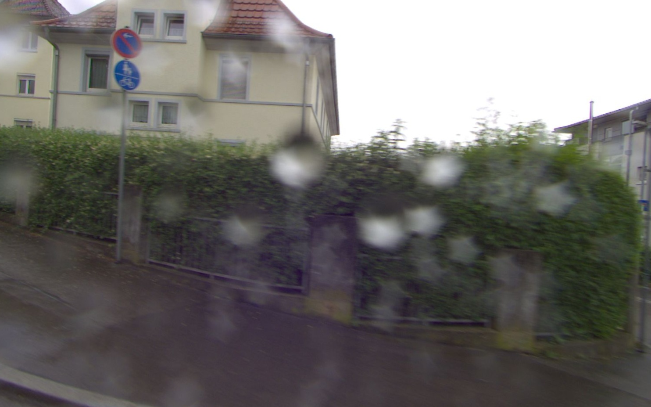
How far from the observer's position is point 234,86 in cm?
1403

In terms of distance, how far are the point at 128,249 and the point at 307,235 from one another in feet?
9.28

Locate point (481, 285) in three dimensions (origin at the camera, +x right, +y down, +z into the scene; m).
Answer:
(1.82, 0.91, 5.11)

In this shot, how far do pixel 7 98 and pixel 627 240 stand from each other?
106ft

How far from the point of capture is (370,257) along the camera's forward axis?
4.88m

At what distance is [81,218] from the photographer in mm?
7009

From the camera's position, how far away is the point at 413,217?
4.89m

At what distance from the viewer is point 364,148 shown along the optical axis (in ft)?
18.0

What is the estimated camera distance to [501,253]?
5.06 meters

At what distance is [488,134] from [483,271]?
1666 mm

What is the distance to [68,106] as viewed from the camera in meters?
14.1

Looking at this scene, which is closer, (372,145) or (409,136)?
(409,136)

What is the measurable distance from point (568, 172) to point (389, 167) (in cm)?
238

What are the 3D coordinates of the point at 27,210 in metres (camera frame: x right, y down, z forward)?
(-5.41, 0.12, 7.74)

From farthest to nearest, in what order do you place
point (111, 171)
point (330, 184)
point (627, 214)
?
point (111, 171) > point (627, 214) > point (330, 184)

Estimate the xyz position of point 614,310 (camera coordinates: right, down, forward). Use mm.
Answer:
(3892, 1377, 5953)

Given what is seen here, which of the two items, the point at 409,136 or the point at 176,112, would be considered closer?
the point at 409,136

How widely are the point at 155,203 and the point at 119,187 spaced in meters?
0.92

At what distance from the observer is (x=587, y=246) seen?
550 cm

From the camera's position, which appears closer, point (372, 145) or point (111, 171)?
point (372, 145)

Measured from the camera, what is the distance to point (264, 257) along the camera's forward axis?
17.1 feet

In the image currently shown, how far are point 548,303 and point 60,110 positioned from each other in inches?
593

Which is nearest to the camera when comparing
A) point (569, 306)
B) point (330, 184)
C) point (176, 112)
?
point (330, 184)
